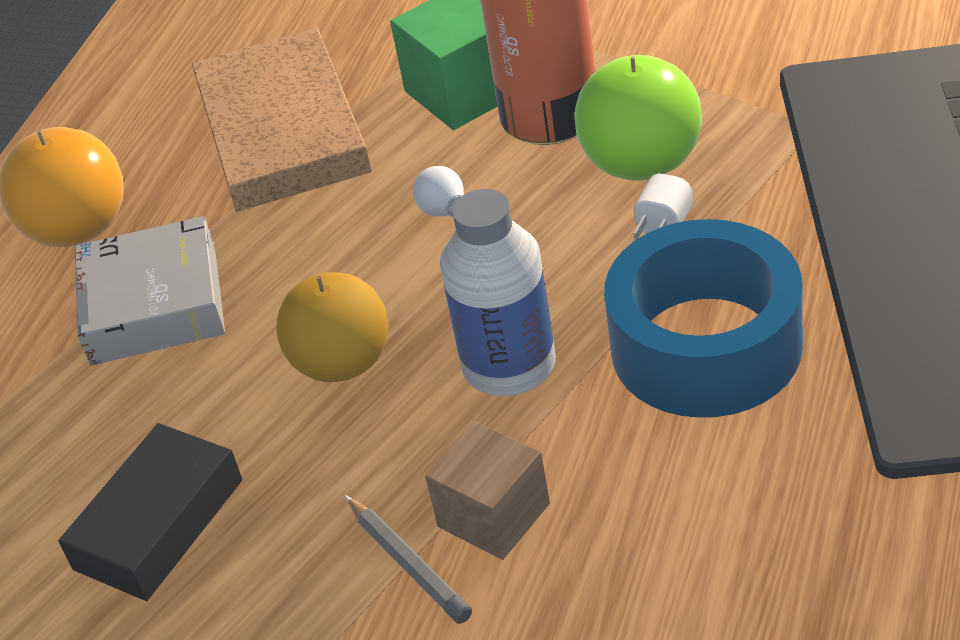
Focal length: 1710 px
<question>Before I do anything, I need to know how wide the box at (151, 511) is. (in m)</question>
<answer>0.057 m</answer>
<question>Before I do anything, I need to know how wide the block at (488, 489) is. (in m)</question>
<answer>0.059 m</answer>
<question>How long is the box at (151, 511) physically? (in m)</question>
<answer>Looks like 0.093 m.</answer>
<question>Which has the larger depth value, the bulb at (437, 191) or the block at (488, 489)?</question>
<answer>The bulb is the more distant one.</answer>
